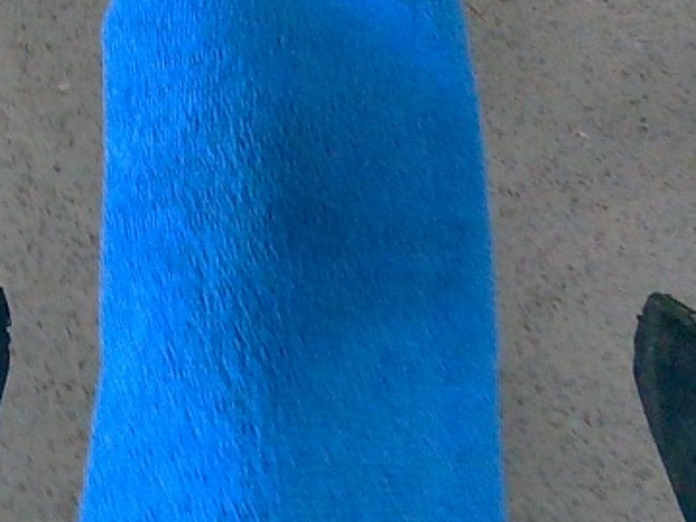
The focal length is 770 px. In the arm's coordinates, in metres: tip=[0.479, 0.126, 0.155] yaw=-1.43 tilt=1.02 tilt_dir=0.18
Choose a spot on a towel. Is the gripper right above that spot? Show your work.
Towel: pixel (294, 457)
Going straight down, the gripper lands at: (296, 432)
Gap right in the image: about 0.000 m
Gap up in the image: about -0.005 m
Image right, in the arm's axes = (cos(yaw), sin(yaw)) = (cos(-1.43), sin(-1.43)) = (0.140, -0.990)
Image up, in the arm's axes = (-sin(yaw), cos(yaw)) = (0.990, 0.140)
Move = gap right * image right + gap up * image up = 0.000 * (0.140, -0.990) + (-0.005) * (0.990, 0.140) = (-0.005, -0.001) m
New position = tip + move = (0.479, 0.126) + (-0.005, -0.001) = (0.474, 0.125) m
Length of the move = sqrt((-0.005)^2 + (-0.001)^2) = 0.005 m
Lined up (within 0.02 m)? 0.005 < 0.02, so yes
